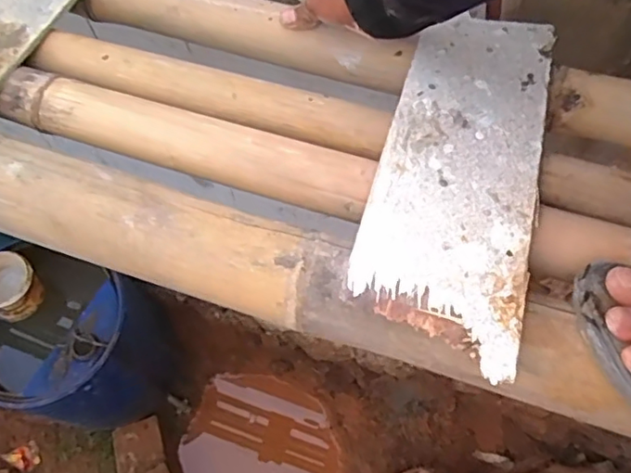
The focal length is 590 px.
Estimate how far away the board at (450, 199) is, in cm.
47.5
